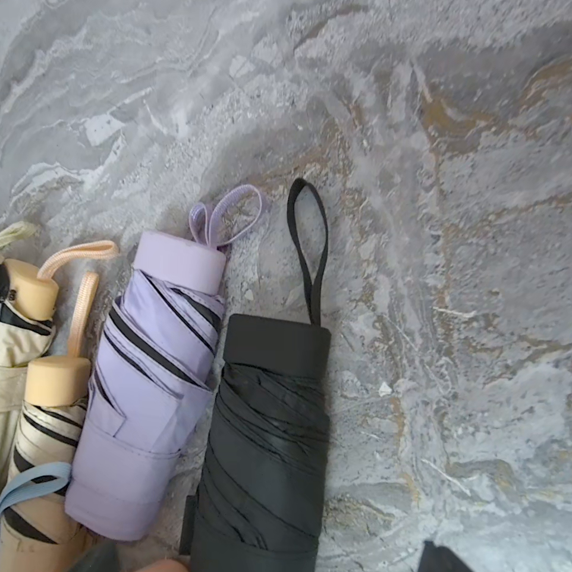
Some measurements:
Of the right or left border of the picture, which does the purple umbrella @ <150, 390> sit nearer to?

left

Suppose a toss meant for the black umbrella @ <260, 482> hit the purple umbrella @ <150, 390> instead. Did it go wide to the left or right of the target, as seen by the camera?

left

